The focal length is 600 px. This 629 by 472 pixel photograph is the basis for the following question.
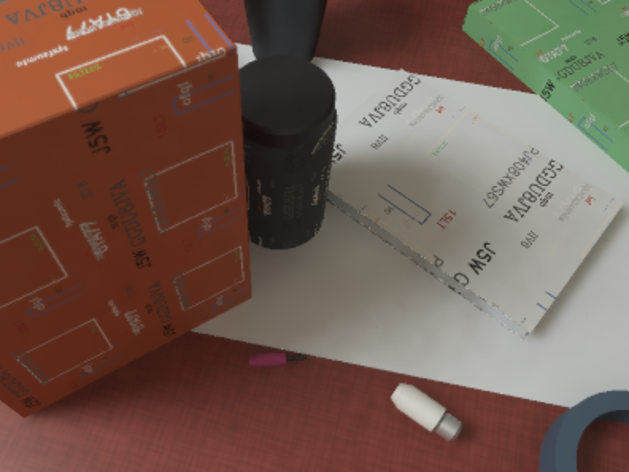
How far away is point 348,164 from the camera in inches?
18.19

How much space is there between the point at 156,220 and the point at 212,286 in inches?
3.62

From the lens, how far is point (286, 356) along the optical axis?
0.384m

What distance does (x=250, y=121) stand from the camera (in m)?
0.330

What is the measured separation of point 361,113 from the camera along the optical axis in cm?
49.1

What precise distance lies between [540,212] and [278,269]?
199 mm

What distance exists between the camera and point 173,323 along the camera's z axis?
0.373 meters

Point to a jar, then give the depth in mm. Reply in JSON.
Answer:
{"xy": [286, 148], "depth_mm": 342}

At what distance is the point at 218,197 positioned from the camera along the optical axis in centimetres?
29.7

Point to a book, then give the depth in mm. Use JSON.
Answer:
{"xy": [625, 69], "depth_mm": 520}

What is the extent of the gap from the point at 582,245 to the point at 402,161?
14.4 cm

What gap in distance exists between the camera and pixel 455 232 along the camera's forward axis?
43.4cm

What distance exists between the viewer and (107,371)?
1.215ft

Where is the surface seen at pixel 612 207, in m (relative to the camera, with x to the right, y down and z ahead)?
(0.223, -0.021, 0.456)

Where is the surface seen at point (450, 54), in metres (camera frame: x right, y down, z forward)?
(0.123, -0.164, 0.556)
